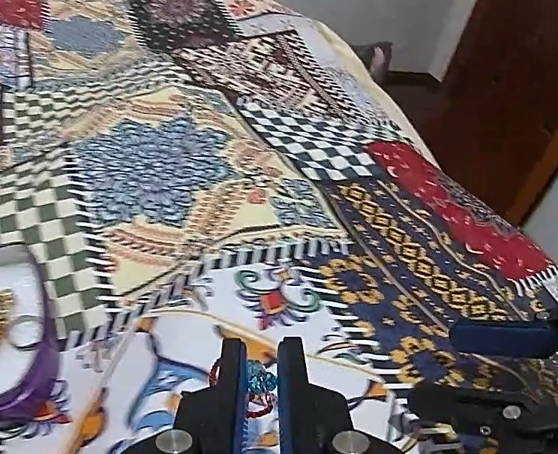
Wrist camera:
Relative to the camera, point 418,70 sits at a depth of 215.3 centimeters.
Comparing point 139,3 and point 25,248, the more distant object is point 139,3.
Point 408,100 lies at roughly 206.0 centimeters from the camera.
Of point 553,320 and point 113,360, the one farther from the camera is point 113,360.
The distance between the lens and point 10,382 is 18.1 centimeters.
